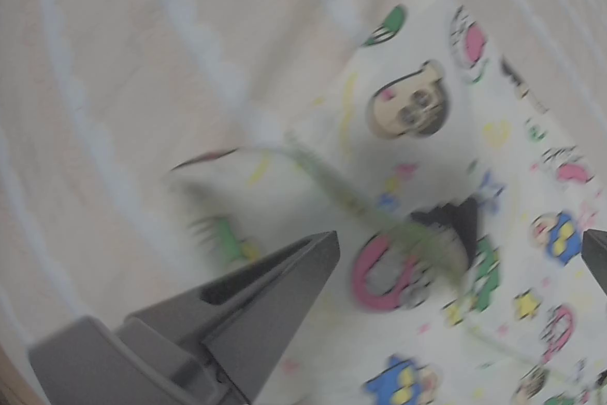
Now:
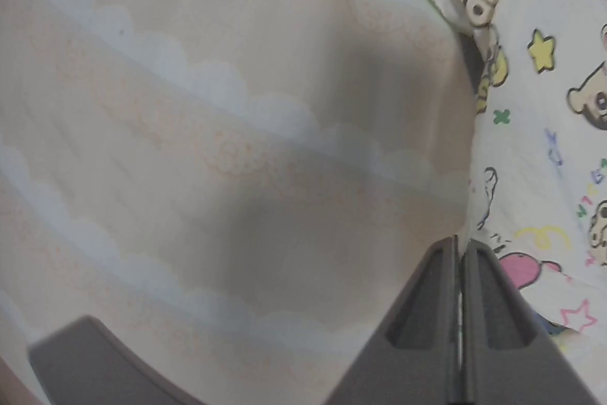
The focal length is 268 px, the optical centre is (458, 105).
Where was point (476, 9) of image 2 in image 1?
moved
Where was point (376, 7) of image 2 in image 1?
[255, 168]
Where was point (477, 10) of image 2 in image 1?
moved
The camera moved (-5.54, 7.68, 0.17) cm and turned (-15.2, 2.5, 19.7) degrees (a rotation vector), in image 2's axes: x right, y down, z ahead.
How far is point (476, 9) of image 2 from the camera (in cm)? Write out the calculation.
In image 1: it moved, so can't triangulate
Depth ≈ 12.0 cm
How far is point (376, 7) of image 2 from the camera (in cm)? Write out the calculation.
In image 1: (255, 168)
Lens distortion: too large to triangulate
Depth ≈ 11.2 cm
